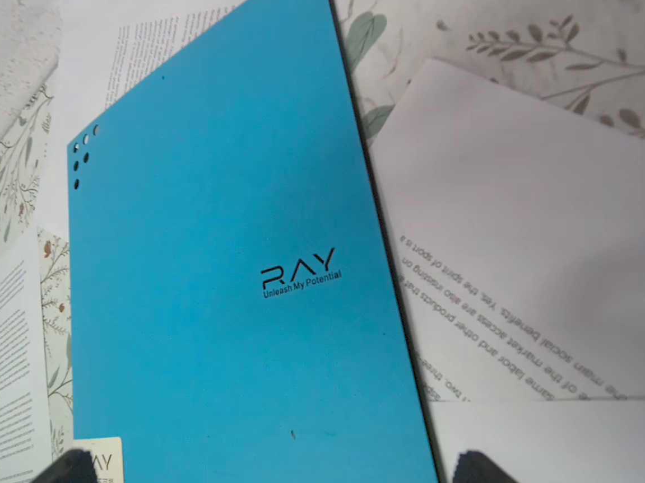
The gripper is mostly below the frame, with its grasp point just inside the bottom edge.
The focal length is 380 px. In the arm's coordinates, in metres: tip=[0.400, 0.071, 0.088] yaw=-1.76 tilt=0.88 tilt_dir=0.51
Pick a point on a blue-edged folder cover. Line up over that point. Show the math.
Blue-edged folder cover: pixel (244, 369)
Going straight down, the gripper lands at: (381, 419)
Gap right in the image ~ -0.068 m
Gap up in the image ~ 0.014 m
Image right, in the arm's axes = (cos(yaw), sin(yaw)) = (cos(-1.76), sin(-1.76)) = (-0.188, -0.982)
Image up, in the arm's axes = (-sin(yaw), cos(yaw)) = (0.982, -0.188)
Move = gap right * image right + gap up * image up = -0.068 * (-0.188, -0.982) + 0.014 * (0.982, -0.188) = (0.027, 0.064) m
Target = tip + move = (0.400, 0.071) + (0.027, 0.064) = (0.427, 0.135) m
Length of the move = sqrt(0.027**2 + 0.064**2) = 0.069 m
Already lined up (within 0.02 m)? 0.069 >= 0.02, so no
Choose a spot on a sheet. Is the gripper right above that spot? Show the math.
Sheet: pixel (606, 271)
Going straight down, the gripper lands at: (381, 419)
Gap right in the image ~ 0.074 m
Gap up in the image ~ 0.050 m
Image right, in the arm's axes = (cos(yaw), sin(yaw)) = (cos(-1.76), sin(-1.76)) = (-0.188, -0.982)
Image up, in the arm's axes = (-sin(yaw), cos(yaw)) = (0.982, -0.188)
Move = gap right * image right + gap up * image up = 0.074 * (-0.188, -0.982) + 0.050 * (0.982, -0.188) = (0.035, -0.082) m
Target = tip + move = (0.400, 0.071) + (0.035, -0.082) = (0.435, -0.011) m
Length of the move = sqrt(0.035**2 + (-0.082)**2) = 0.089 m
Lined up (within 0.02 m)? 0.089 >= 0.02, so no
